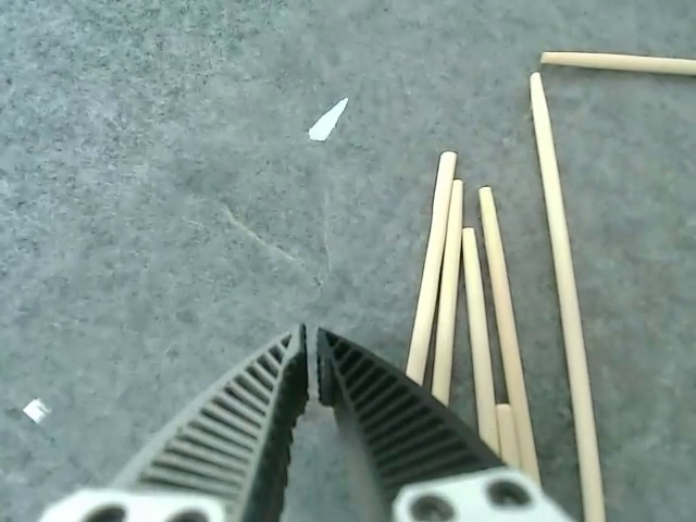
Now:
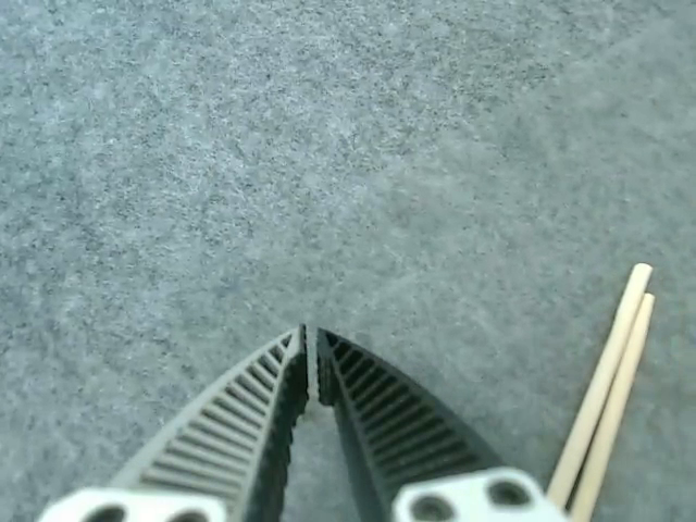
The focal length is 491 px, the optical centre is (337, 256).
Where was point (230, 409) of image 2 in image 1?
on the gripper
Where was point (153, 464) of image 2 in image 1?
on the gripper
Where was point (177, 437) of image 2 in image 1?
on the gripper
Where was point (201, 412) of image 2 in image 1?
on the gripper
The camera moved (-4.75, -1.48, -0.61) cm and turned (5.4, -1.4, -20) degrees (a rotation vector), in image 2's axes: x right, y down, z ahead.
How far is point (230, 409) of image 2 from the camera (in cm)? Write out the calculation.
Same point in image 1: it moves with the camera, so can't triangulate
Estimated depth ≈ 9.7 cm
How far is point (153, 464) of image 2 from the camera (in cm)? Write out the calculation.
Same point in image 1: it moves with the camera, so can't triangulate
Estimated depth ≈ 8.3 cm
